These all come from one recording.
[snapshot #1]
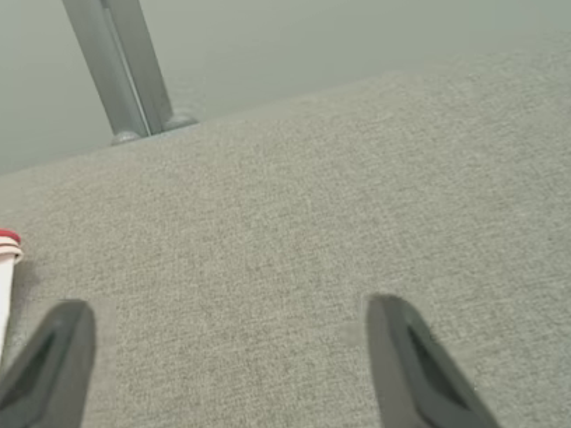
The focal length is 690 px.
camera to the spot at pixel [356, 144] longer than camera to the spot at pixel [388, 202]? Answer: yes
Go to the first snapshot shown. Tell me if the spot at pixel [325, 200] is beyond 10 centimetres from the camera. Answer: yes
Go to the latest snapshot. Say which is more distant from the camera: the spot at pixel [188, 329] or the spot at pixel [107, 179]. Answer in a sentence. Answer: That would be the spot at pixel [107, 179].
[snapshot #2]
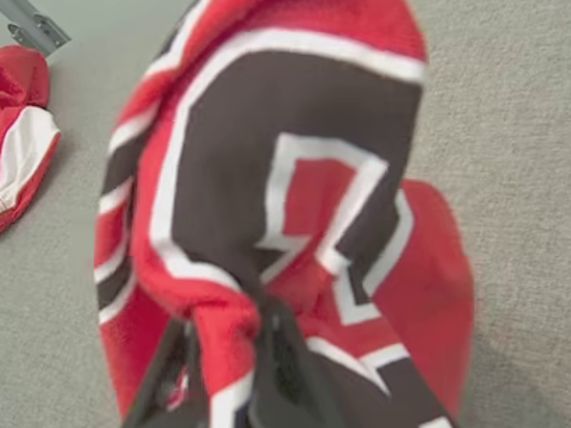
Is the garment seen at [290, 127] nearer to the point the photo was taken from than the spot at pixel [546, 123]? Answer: yes
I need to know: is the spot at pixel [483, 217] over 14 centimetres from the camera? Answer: yes
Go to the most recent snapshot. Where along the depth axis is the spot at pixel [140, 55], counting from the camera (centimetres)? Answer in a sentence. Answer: It's roughly 55.4 centimetres from the lens.
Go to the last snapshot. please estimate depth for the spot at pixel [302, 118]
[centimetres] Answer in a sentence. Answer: It's roughly 8.8 centimetres from the lens.
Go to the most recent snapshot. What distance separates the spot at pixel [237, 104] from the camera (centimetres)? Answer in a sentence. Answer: It's 8.6 centimetres away.
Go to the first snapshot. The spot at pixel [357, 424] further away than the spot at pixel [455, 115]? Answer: no
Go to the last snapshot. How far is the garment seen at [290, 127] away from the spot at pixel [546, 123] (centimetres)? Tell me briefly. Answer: 24.3 centimetres
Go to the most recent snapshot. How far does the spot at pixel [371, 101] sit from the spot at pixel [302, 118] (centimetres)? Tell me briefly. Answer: Looks like 0.9 centimetres.
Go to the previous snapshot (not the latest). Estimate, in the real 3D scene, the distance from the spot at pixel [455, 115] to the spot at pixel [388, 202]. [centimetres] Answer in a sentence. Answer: They're about 8.7 centimetres apart.
